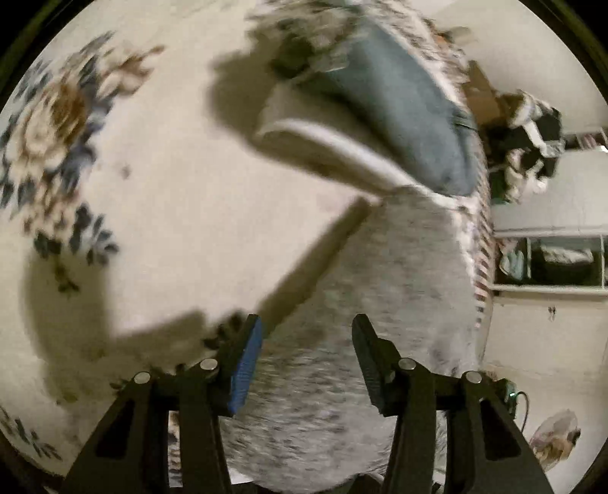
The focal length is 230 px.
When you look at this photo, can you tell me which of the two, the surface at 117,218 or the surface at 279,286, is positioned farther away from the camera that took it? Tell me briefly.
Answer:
The surface at 279,286 sits farther back.
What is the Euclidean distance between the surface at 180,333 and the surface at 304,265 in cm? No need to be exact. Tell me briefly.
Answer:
11 centimeters
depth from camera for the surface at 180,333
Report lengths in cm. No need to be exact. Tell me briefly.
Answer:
Roughly 14 centimeters.
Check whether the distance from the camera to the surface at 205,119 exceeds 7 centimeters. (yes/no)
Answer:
yes
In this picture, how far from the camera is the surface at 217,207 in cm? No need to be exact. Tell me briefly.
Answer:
Roughly 15 centimeters from the viewpoint.
